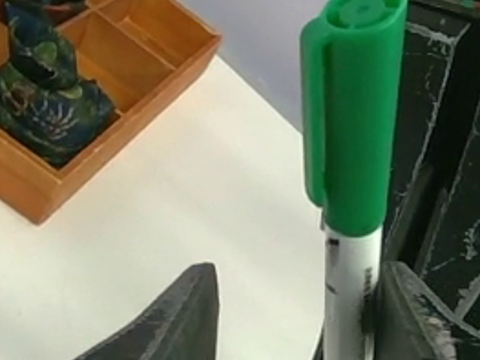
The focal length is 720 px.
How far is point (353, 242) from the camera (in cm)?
12.5
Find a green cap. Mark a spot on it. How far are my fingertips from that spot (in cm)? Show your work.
Where the fingertips would meet: pixel (295, 277), depth ≈ 14.9 cm
Green cap: pixel (351, 48), depth ≈ 10.2 cm
Ahead = object depth - fingertip depth = 10.2 - 14.9 = -4.7 cm
Right of the fingertips ≈ 0.9 cm
Down from the fingertips ≈ -3.9 cm
Straight-line distance = sqrt(ahead^2 + right^2 + down^2) = sqrt((-4.7)^2 + 0.9^2 + (-3.9)^2) = 6.2 cm
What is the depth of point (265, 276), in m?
0.561
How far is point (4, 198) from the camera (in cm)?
47.0
